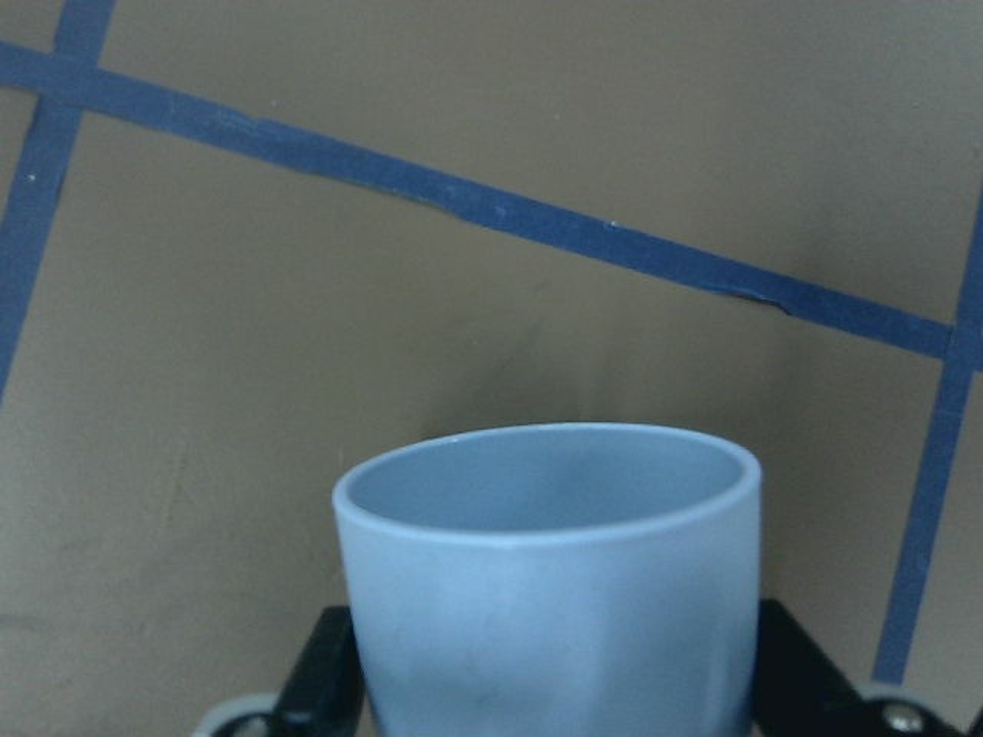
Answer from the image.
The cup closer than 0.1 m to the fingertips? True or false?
True

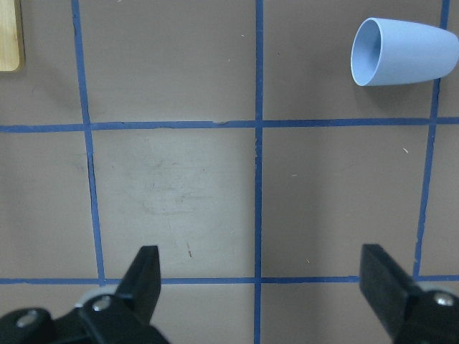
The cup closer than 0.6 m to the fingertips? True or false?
True

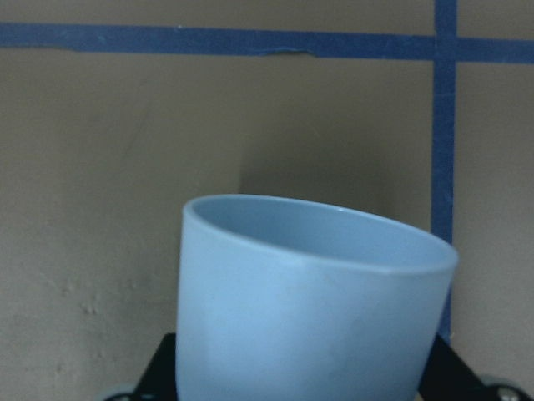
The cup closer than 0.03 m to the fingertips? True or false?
False

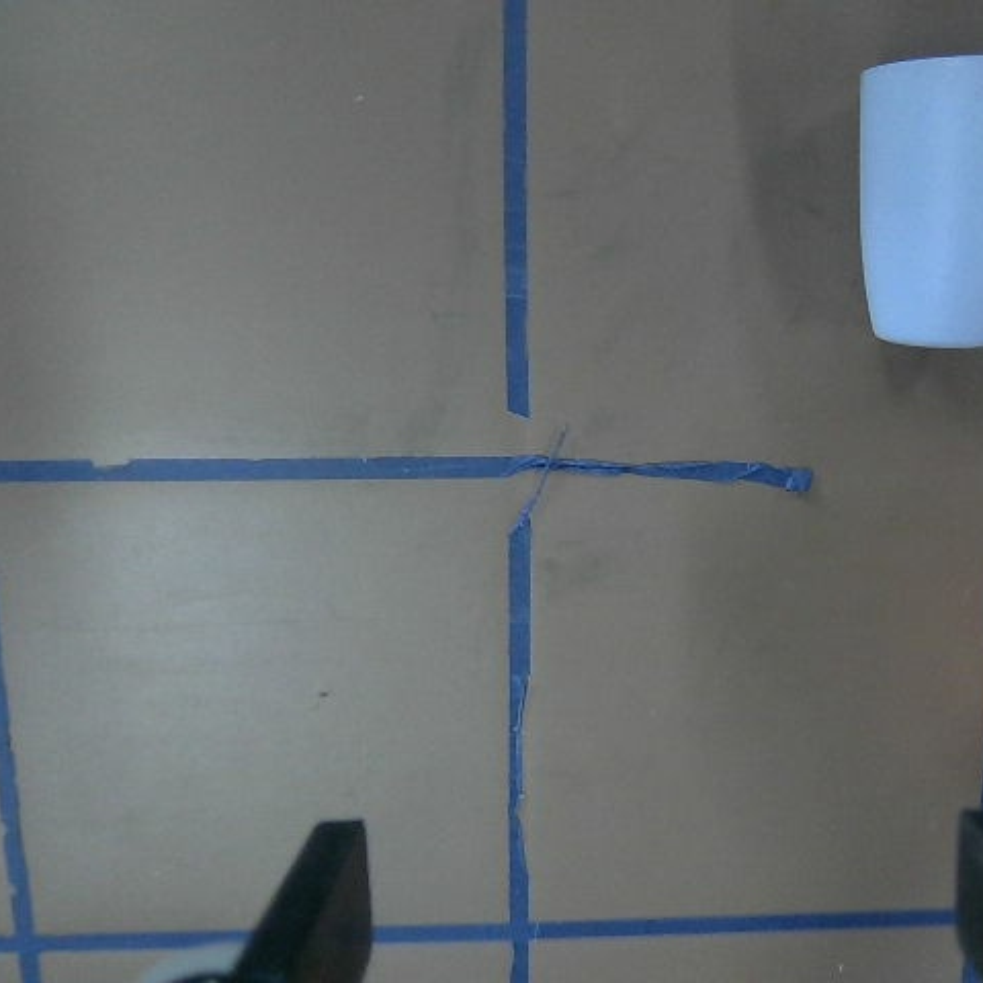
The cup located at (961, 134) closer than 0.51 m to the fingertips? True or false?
True

